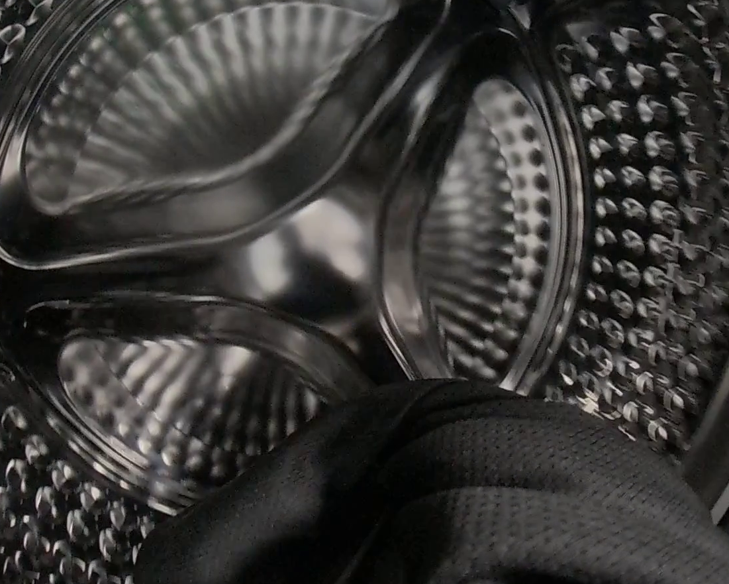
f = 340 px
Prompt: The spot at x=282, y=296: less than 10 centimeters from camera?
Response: no

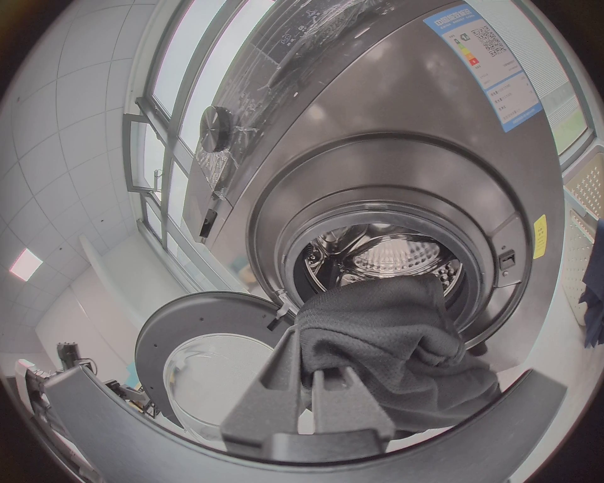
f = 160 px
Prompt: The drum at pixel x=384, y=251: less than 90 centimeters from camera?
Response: yes

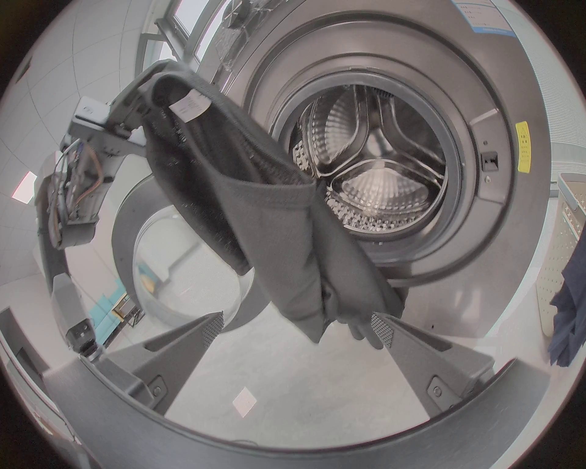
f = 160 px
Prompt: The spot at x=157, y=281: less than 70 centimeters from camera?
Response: yes

